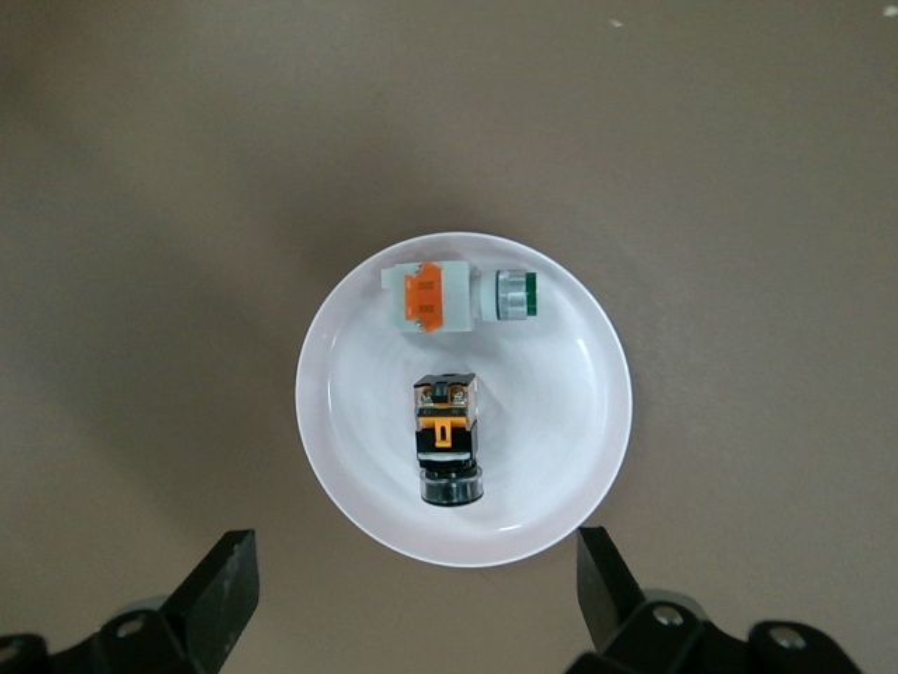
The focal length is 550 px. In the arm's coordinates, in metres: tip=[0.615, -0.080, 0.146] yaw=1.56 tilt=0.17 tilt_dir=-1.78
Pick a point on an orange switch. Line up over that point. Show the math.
Orange switch: pixel (448, 438)
Going straight down, the gripper lands at: (467, 436)
Gap right in the picture: about -0.010 m
Gap up in the picture: about 0.000 m
Picture right, in the arm's axes = (cos(yaw), sin(yaw)) = (cos(1.56), sin(1.56)) = (0.011, 1.000)
Picture up, in the arm's axes = (-sin(yaw), cos(yaw)) = (-1.000, 0.011)
Move = gap right * picture right + gap up * picture up = -0.010 * (0.011, 1.000) + 0.000 * (-1.000, 0.011) = (0.000, -0.010) m
New position = tip + move = (0.615, -0.080) + (0.000, -0.010) = (0.615, -0.090) m
Distance to move = sqrt(0.000^2 + (-0.010)^2) = 0.010 m
Lined up before the move (within 0.02 m)? 0.010 < 0.02, so yes
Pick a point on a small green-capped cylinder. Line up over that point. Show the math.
Small green-capped cylinder: pixel (515, 296)
Going straight down, the gripper lands at: (467, 436)
Gap right in the picture: about 0.024 m
Gap up in the picture: about 0.071 m
Picture right, in the arm's axes = (cos(yaw), sin(yaw)) = (cos(1.56), sin(1.56)) = (0.011, 1.000)
Picture up, in the arm's axes = (-sin(yaw), cos(yaw)) = (-1.000, 0.011)
Move = gap right * picture right + gap up * picture up = 0.024 * (0.011, 1.000) + 0.071 * (-1.000, 0.011) = (-0.071, 0.025) m
New position = tip + move = (0.615, -0.080) + (-0.071, 0.025) = (0.544, -0.055) m
Distance to move = sqrt((-0.071)^2 + 0.025^2) = 0.075 m
Lined up before the move (within 0.02 m)? 0.075 >= 0.02, so no
